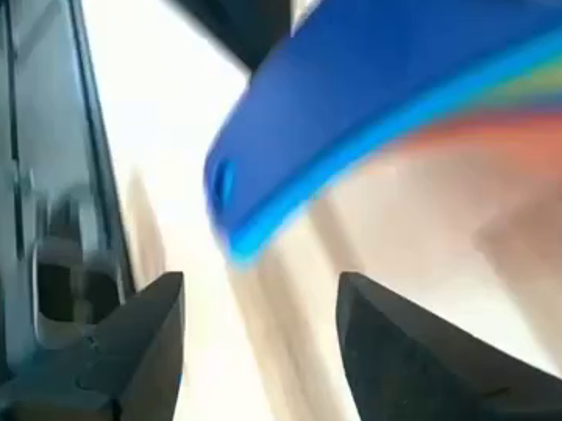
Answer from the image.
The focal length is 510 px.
Depth reading at the surface at 450,295 (m)?
approximately 0.155 meters
The surface at 61,14 is less than 0.2 meters from camera, true? True or false?
false
How far does the camera sit from the surface at 384,375 (m)?
approximately 0.085 meters
